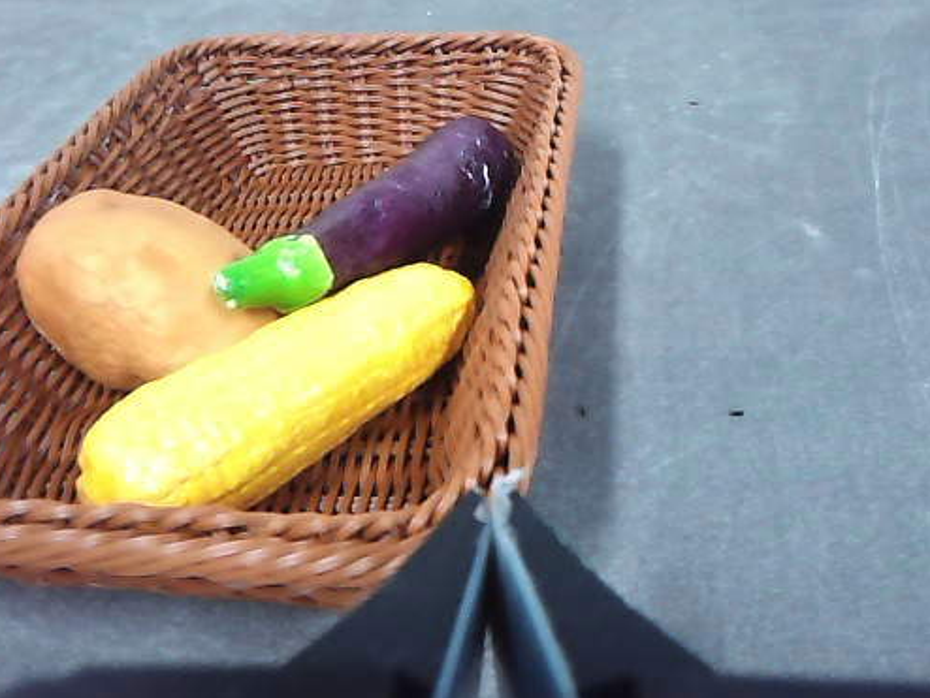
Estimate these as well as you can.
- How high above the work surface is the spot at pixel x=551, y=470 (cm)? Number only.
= 0.0
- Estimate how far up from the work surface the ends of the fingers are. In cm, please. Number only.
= 10.2
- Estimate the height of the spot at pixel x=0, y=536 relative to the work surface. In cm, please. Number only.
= 6.6
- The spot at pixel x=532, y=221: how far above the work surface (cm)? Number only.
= 6.3
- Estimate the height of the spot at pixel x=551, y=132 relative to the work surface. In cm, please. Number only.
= 6.2
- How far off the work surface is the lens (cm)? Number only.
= 21.0
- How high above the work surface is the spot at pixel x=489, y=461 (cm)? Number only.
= 6.8
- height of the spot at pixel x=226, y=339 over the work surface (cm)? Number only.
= 5.1
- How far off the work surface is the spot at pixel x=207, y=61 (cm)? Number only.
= 5.7
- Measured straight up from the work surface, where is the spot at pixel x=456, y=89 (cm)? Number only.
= 4.4
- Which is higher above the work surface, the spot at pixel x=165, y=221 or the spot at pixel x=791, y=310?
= spot at pixel x=165, y=221
